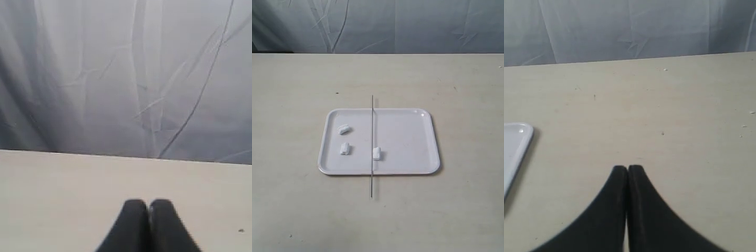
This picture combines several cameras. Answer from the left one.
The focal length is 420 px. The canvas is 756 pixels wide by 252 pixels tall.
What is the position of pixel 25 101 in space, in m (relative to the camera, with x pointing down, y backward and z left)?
(-0.050, -0.861, 0.204)

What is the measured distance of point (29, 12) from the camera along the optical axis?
2.558 feet

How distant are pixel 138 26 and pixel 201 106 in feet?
0.634

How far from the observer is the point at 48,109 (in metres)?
0.846

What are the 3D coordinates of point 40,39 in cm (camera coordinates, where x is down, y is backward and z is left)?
(-16.1, -79.1, 15.9)

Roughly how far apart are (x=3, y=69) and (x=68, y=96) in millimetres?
146

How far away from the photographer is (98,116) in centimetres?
82.5

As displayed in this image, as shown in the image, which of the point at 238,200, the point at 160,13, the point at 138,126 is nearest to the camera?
the point at 238,200

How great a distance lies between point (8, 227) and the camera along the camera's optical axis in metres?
0.498

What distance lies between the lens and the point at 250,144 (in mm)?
816

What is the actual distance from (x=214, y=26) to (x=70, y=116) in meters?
0.326

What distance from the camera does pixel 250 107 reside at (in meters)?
0.791

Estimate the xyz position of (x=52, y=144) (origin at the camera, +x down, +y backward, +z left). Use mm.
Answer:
(39, -884, 153)

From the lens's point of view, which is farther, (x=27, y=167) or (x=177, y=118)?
(x=177, y=118)

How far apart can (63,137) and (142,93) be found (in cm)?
19.0

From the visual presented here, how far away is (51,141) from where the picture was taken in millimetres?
882

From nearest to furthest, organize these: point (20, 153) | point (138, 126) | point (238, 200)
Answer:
point (238, 200), point (20, 153), point (138, 126)

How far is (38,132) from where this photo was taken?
35.20 inches

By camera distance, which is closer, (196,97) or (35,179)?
(35,179)

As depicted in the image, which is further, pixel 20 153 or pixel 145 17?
pixel 145 17

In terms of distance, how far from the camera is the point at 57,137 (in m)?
0.866

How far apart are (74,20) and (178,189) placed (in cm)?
36.8

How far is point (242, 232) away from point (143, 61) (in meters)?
0.378
